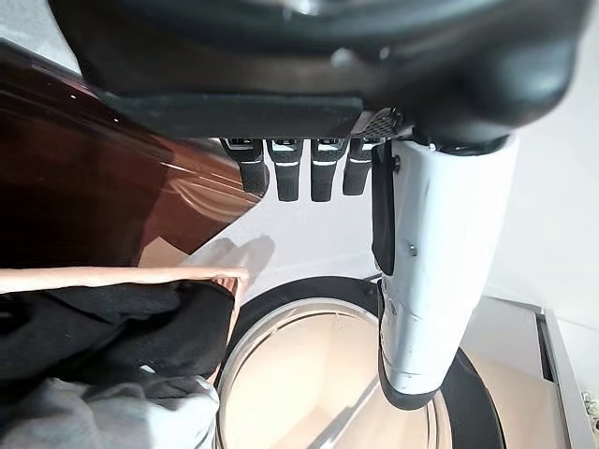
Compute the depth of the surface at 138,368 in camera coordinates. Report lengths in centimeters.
Looks like 21.0 centimeters.
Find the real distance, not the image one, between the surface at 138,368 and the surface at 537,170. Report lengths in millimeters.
1329 millimeters or so.
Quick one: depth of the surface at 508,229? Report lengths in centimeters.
Around 120.5 centimeters.
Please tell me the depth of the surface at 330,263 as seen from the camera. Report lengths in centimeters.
Depth: 112.8 centimeters.
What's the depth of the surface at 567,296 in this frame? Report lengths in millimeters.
Estimated at 1110 millimeters.
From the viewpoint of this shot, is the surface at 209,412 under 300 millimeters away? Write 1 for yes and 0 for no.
1
